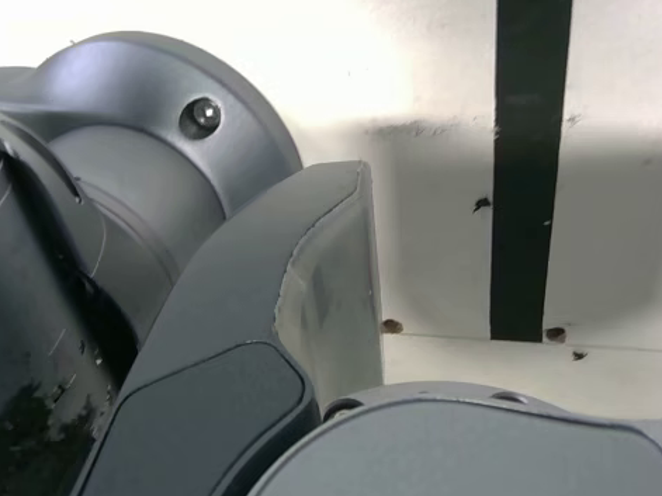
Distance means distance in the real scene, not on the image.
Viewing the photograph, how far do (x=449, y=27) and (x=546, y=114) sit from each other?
3.9 cm

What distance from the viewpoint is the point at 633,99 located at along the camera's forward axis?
150 millimetres

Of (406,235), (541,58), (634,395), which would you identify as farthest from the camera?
(634,395)

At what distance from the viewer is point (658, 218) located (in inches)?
6.71

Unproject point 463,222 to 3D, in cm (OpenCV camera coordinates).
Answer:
(4.6, -0.9, 18.9)

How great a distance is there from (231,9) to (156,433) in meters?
0.134

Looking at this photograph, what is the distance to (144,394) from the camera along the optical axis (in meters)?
0.073

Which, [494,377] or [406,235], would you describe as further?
[494,377]

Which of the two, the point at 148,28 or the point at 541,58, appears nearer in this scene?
the point at 541,58

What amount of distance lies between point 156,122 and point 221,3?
0.041 m

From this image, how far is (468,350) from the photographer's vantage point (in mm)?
226

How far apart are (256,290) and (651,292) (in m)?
0.163

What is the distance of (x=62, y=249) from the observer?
0.113 metres

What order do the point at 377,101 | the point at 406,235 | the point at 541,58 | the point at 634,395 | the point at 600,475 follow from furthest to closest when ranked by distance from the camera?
the point at 634,395
the point at 406,235
the point at 377,101
the point at 541,58
the point at 600,475

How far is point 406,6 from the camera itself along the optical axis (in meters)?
0.150

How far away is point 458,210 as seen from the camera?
0.612 ft

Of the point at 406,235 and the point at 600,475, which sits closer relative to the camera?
the point at 600,475

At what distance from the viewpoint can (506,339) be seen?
0.713 ft

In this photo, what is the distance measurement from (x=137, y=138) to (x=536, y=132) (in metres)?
0.121

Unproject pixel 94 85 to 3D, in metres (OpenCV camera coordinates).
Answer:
(-0.072, -0.050, 0.168)

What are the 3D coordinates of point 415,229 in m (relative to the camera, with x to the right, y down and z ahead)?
(0.030, -0.007, 0.196)

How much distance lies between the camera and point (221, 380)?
7.2 centimetres

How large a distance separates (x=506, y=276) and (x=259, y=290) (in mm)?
137
